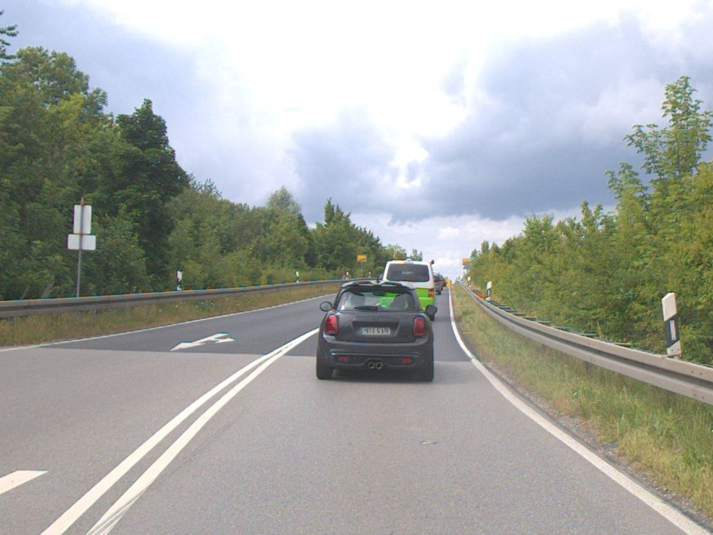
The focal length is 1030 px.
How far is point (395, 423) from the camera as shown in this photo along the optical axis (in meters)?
10.8

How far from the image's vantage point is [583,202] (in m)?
26.2

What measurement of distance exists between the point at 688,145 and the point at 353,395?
9.51 meters

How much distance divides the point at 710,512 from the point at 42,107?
41629mm

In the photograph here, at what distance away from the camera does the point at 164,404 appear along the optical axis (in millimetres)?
12195

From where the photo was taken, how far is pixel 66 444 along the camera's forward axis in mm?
9430

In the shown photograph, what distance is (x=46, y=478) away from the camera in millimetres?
7925

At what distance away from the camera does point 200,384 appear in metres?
14.3

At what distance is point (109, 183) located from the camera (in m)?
36.3

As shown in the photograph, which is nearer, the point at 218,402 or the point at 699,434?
the point at 699,434

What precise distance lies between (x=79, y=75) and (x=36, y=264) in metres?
25.1

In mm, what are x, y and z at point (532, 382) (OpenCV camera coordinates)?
(2504, 1559, 14623)

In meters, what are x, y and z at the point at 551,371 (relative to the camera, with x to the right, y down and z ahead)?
(2.90, 1.48, 15.26)

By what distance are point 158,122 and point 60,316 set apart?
14776mm

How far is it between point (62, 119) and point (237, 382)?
3329 centimetres

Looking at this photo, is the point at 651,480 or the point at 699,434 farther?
the point at 699,434

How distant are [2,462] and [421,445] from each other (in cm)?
359

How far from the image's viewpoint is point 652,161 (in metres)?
19.4

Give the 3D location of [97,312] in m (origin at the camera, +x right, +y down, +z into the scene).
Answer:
(-6.29, 1.04, 25.49)

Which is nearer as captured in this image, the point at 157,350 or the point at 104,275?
the point at 157,350

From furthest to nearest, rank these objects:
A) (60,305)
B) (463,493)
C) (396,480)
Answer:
(60,305), (396,480), (463,493)

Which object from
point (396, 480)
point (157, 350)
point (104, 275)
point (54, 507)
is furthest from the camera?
point (104, 275)

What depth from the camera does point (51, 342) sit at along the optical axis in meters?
21.4
